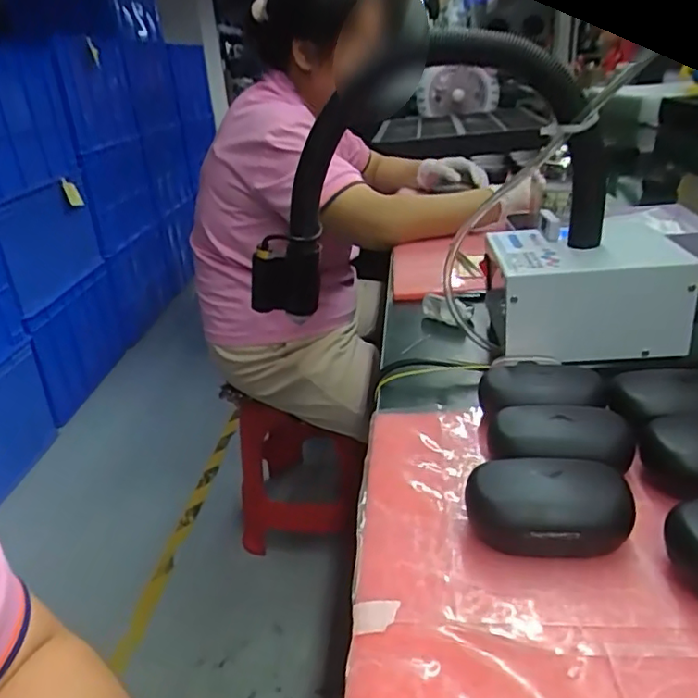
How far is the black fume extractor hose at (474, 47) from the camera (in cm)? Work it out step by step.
Opposite edges: (253, 255), (605, 170)
Actual size ≈ 33.6 cm
Size in the image = √((605 − 253)² + (255 − 170)²) = 362 px
Focal length ≈ 600 px
Distance from the camera = focal length × actual size / size in the image = 600 × 33.6 / 362 = 55.7 cm
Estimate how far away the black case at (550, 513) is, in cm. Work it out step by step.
Opposite edges: (466, 507), (635, 508)
Actual size ≈ 9.4 cm
Size in the image = √((635 − 466)² + (508 − 507)²) = 169 px
Distance from the camera = focal length × actual size / size in the image = 600 × 9.4 / 169 = 33.4 cm
